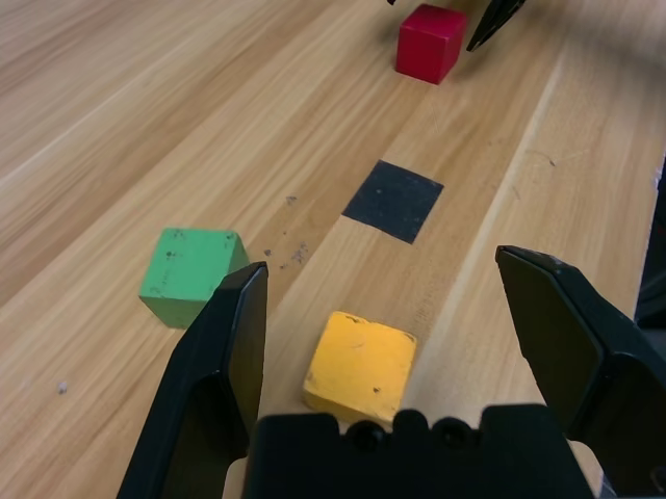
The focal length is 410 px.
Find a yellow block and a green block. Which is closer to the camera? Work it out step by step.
Yellow block: at (359, 364), depth ≈ 16.9 cm
Green block: at (193, 272), depth ≈ 19.6 cm
Comparison: 16.9 < 19.6
Answer: yellow block
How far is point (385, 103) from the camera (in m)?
0.326
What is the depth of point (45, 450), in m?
0.188
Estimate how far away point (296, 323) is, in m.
0.220
